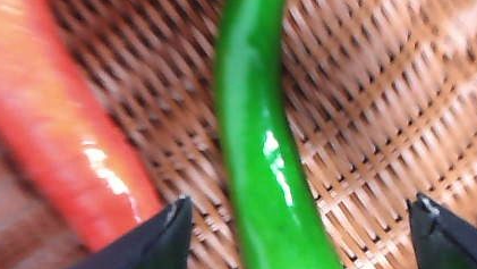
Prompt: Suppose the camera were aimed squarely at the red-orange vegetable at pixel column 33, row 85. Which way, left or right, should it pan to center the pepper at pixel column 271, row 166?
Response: right

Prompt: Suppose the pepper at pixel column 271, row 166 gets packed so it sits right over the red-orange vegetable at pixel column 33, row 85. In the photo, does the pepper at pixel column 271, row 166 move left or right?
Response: left

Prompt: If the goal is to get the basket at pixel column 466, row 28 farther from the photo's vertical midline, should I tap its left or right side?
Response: left

